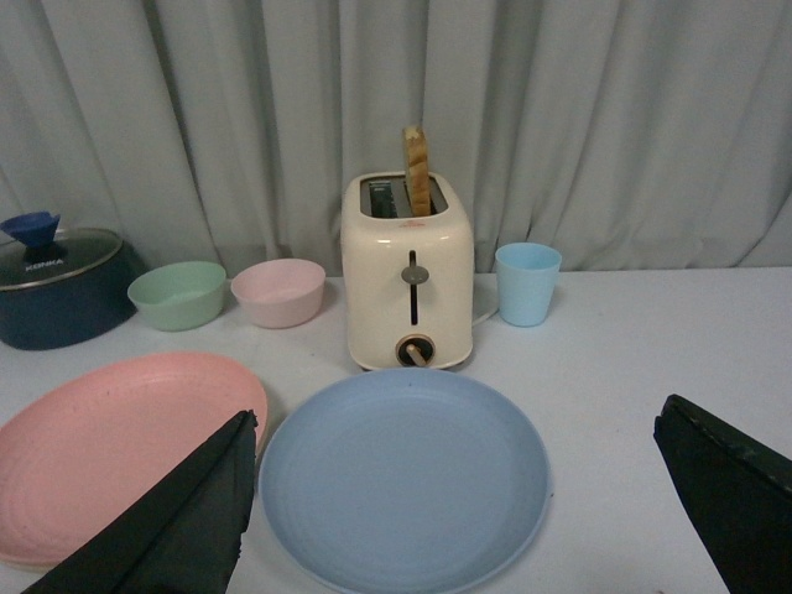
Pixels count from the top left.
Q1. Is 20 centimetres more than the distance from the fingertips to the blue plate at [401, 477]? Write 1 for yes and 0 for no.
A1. 0

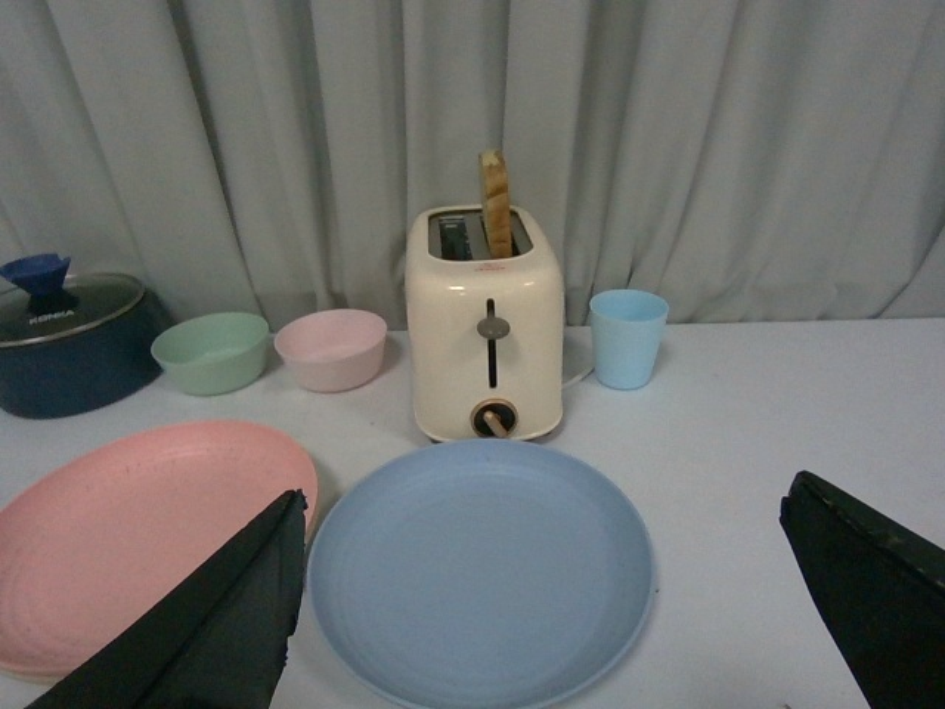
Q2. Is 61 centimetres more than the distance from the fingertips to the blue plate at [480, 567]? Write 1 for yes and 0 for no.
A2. 1

